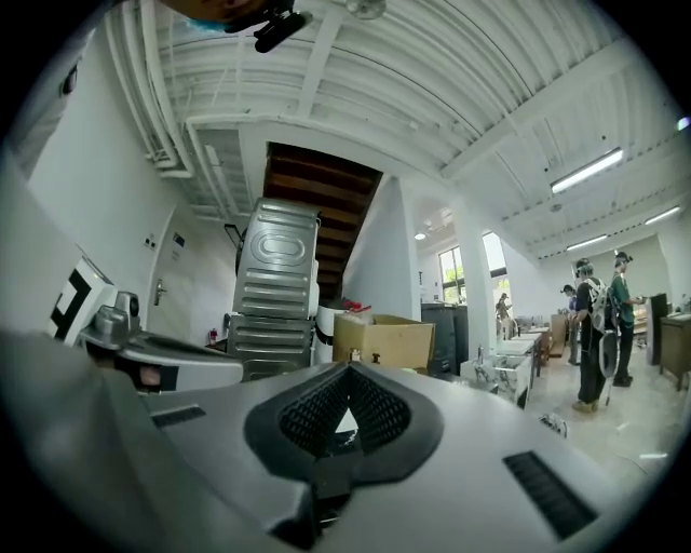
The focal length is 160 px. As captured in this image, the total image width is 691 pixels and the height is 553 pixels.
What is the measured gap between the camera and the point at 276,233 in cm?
104.0

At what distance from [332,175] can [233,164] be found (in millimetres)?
1262

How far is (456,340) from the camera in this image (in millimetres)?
1551

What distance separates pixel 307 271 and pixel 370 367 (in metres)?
1.03

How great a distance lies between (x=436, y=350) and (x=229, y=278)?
401.0cm

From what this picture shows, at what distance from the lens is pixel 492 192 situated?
1800 millimetres

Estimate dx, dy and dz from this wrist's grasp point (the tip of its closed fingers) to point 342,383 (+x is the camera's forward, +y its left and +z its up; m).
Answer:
(-0.011, -0.003, -0.014)

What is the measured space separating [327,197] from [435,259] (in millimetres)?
3152

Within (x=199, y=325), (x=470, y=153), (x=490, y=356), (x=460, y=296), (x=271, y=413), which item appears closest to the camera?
(x=271, y=413)

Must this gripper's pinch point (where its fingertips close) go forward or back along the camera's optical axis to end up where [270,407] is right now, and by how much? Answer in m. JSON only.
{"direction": "back", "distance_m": 0.057}

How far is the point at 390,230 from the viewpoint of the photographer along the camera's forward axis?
1701 mm

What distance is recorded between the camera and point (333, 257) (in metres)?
2.44

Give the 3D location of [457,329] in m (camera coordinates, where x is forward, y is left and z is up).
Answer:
(1.595, -1.204, -0.555)

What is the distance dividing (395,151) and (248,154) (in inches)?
57.79

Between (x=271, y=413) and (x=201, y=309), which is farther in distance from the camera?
(x=201, y=309)

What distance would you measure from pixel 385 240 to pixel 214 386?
1.82 meters

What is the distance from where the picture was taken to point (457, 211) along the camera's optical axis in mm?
1779

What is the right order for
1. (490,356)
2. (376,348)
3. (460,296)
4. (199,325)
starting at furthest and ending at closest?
(460,296), (199,325), (490,356), (376,348)

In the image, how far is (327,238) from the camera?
85.02 inches

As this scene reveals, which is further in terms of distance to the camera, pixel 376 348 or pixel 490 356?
pixel 490 356

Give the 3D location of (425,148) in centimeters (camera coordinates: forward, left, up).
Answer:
(142.7, -84.9, 145.9)

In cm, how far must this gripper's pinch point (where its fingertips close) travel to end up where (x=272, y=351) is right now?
98.1

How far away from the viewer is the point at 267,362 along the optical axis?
864 millimetres

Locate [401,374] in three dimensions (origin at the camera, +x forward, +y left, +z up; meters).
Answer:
(0.085, -0.030, -0.054)

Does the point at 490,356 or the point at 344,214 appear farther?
the point at 344,214

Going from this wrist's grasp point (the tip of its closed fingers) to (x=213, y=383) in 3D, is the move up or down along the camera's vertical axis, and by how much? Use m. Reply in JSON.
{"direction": "down", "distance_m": 0.023}

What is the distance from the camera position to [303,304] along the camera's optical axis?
1023 millimetres
